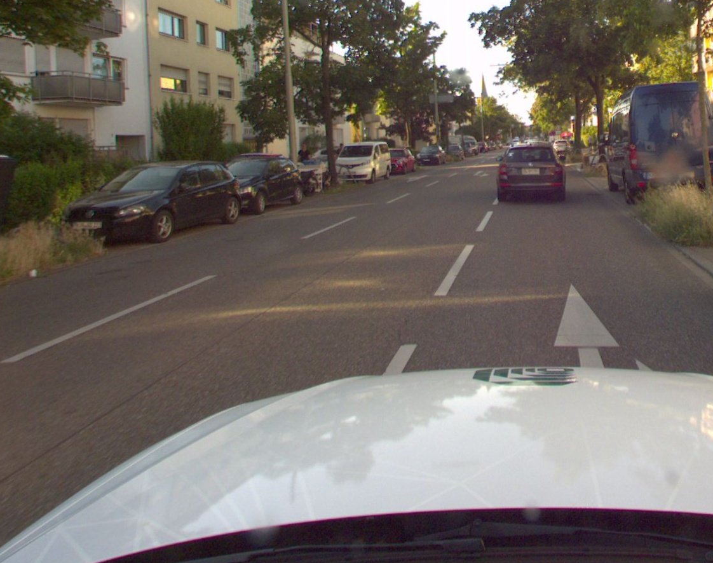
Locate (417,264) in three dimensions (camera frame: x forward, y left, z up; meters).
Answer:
(7.89, -0.78, 0.19)

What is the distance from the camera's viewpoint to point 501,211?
13.0m

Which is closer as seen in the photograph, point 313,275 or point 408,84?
point 313,275

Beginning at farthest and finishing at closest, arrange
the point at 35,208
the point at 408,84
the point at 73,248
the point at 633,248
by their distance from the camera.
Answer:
the point at 408,84 > the point at 35,208 > the point at 73,248 > the point at 633,248

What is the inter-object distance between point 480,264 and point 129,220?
23.8ft

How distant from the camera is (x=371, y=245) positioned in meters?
9.49

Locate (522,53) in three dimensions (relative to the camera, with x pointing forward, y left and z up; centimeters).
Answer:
(2382, -671, 915)

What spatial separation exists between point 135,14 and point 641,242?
2825 centimetres

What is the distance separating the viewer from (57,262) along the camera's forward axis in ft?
36.5

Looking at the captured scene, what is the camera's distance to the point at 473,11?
24.6 m

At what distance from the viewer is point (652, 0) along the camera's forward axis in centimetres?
925

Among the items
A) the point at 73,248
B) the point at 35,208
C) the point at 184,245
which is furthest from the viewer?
the point at 35,208

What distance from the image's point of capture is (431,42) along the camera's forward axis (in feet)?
118

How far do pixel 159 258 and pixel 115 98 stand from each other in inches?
733

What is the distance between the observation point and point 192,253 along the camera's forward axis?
11.2 meters

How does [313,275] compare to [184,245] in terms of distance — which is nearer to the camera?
[313,275]

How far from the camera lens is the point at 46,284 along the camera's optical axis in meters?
9.86

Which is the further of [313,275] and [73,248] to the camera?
[73,248]

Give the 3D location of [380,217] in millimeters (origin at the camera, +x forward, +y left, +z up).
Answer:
(13523, -544, 1303)

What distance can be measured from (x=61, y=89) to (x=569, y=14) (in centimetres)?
1875

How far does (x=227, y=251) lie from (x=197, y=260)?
82 cm

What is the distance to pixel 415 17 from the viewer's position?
36.6 meters

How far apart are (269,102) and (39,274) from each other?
1754 centimetres
